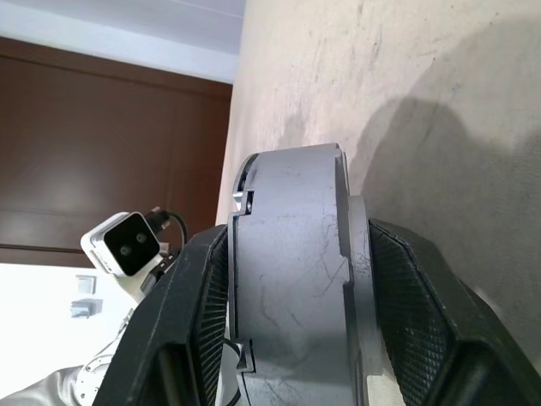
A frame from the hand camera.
[INFO] measured depth of the surface at (525, 154): 73 mm
[INFO] the surface at (380, 93) z-depth: 137 mm
[INFO] d(the motor housing at (291, 279), the surface at (380, 93)): 92 mm
[INFO] distance between the surface at (459, 177) and the surface at (117, 266): 240 mm
[INFO] estimated depth of the surface at (117, 266): 254 mm
[INFO] depth to the motor housing at (291, 279): 83 mm
[INFO] the surface at (300, 115) depth: 251 mm
[INFO] the surface at (373, 81) ↔ the surface at (301, 252) distance: 94 mm
